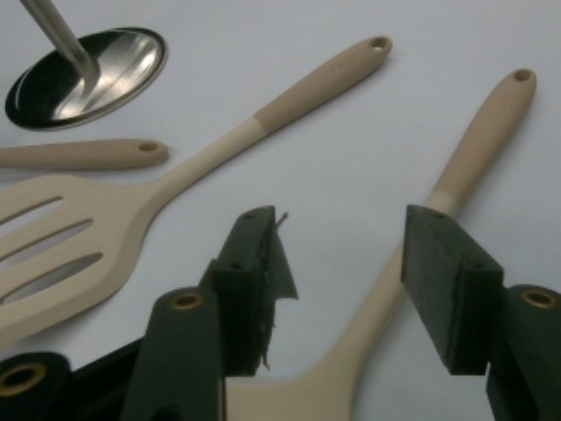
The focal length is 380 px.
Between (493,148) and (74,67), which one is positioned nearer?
(493,148)

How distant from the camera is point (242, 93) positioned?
29.4cm

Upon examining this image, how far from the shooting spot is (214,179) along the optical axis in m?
0.246

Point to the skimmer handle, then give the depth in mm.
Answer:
(468, 149), 200 mm

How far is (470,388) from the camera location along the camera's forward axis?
0.145 metres

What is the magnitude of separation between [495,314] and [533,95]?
0.209m

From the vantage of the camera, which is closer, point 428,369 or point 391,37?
point 428,369

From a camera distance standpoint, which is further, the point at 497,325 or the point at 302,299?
the point at 302,299

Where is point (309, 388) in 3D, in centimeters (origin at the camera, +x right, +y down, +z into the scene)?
(1.2, 7.1, 15.2)

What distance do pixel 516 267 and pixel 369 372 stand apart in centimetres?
8.5

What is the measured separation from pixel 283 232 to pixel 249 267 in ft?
0.448

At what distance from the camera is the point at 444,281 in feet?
0.247

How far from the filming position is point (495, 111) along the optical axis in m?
0.212

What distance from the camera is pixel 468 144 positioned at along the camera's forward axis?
0.203m

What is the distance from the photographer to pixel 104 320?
203 millimetres

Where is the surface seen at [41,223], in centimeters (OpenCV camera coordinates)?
(-12.8, 0.7, 21.3)

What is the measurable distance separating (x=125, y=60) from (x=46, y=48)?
0.399 ft

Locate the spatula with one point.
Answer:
(41, 255)

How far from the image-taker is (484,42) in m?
0.275
